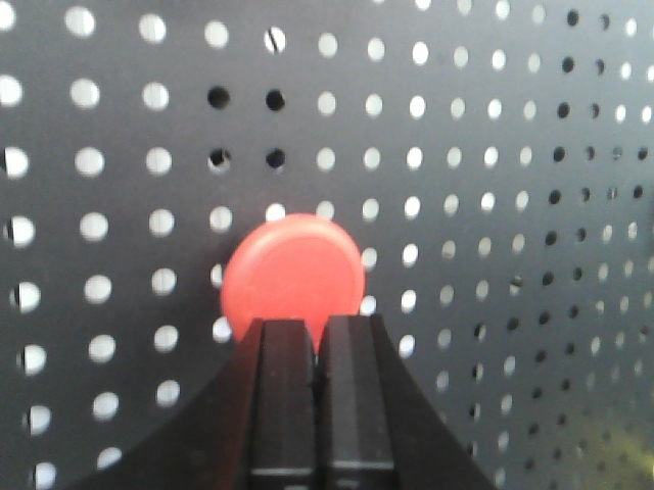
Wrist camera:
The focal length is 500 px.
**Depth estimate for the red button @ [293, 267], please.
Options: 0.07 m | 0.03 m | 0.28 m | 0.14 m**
0.14 m

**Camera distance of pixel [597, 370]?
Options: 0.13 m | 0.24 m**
0.24 m

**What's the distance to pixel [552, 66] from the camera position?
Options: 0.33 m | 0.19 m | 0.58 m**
0.19 m

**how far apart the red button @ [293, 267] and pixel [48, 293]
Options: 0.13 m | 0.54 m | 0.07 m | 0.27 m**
0.07 m

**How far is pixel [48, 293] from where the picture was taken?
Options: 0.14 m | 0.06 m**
0.14 m

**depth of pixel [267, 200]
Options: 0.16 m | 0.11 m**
0.16 m

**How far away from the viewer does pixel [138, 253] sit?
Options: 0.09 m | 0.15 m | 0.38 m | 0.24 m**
0.15 m

